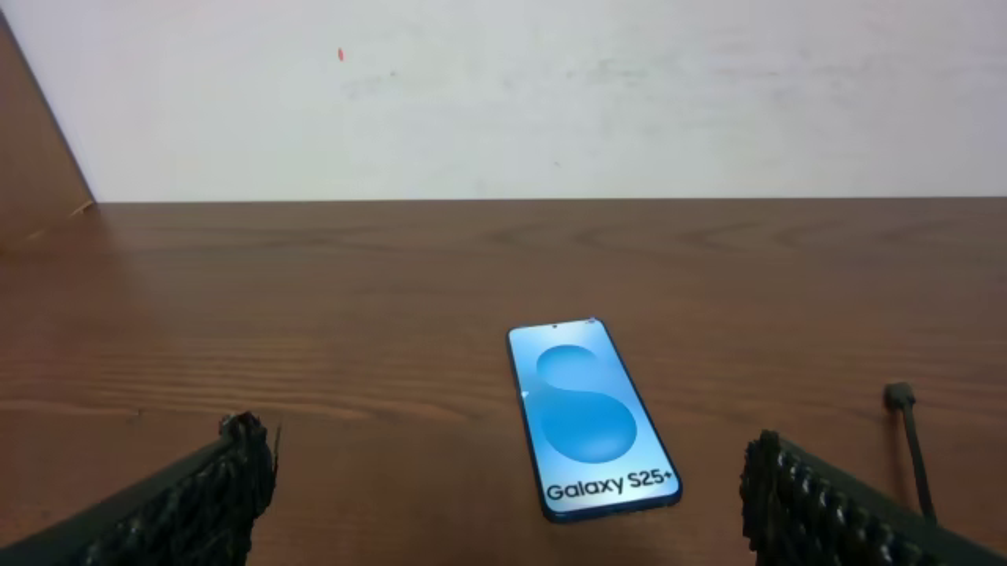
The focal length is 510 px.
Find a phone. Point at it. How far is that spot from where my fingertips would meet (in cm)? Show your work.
Where the fingertips would meet: at (502, 464), depth: about 9.5 cm
Phone: at (606, 472), depth: about 27.6 cm
Ahead = object depth - fingertip depth = 27.6 - 9.5 = 18.1 cm
Right of the fingertips: about 5.5 cm
Down from the fingertips: about 6.8 cm
Total distance = sqrt(ahead^2 + right^2 + down^2) = sqrt(18.1^2 + 5.5^2 + 6.8^2) = 20.1 cm
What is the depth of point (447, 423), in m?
0.321
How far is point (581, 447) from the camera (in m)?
0.290
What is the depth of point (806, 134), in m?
0.556
